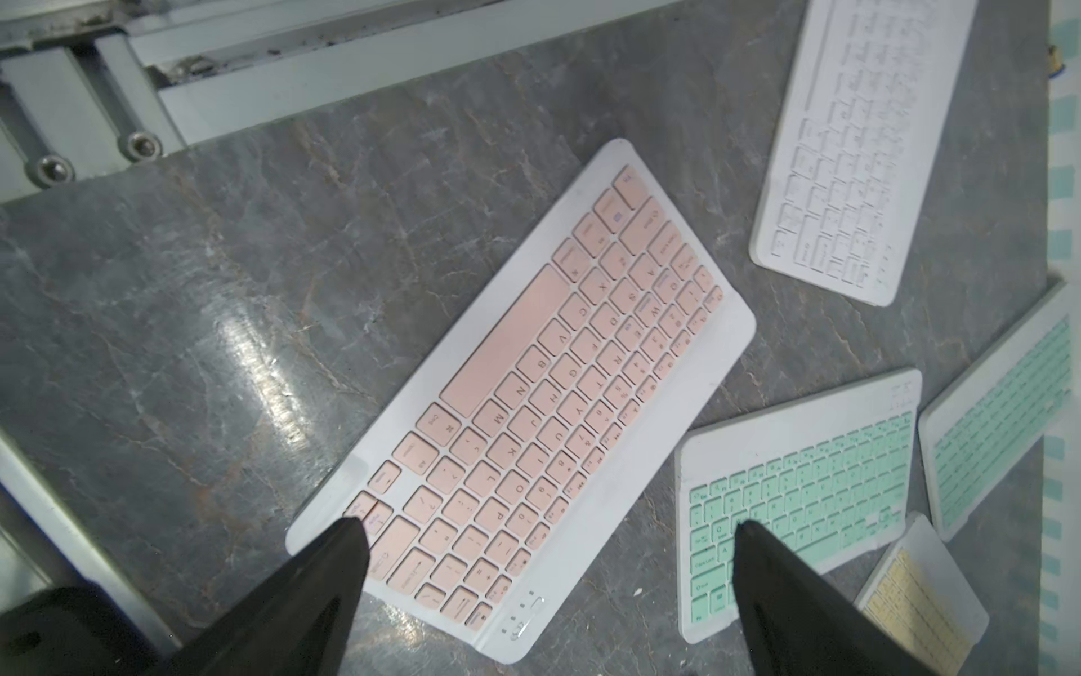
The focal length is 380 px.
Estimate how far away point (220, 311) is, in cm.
15.0
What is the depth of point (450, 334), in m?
0.180
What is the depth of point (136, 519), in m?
0.151
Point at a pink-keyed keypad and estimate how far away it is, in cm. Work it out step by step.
Pixel: (531, 416)
Edges: (393, 590), (680, 232)
Size in the image = sqrt((680 - 393)**2 + (590 - 232)**2) = 459 px
Real size ~ 23.1 cm
Distance from the camera = focal length * real size / size in the image = 380 * 23.1 / 459 = 19.1 cm
